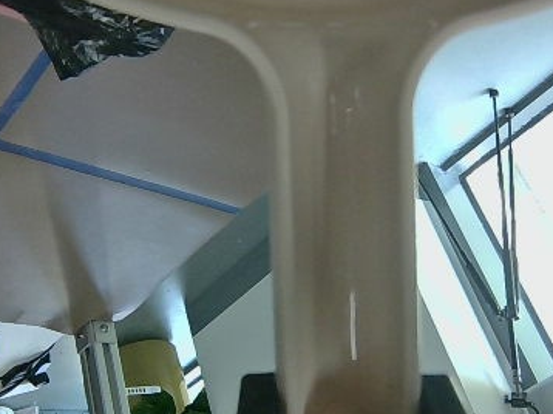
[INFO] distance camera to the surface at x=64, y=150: 542 mm
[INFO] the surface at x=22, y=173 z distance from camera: 548 mm
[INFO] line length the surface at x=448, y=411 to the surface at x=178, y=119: 443 mm
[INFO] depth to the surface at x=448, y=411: 130 mm
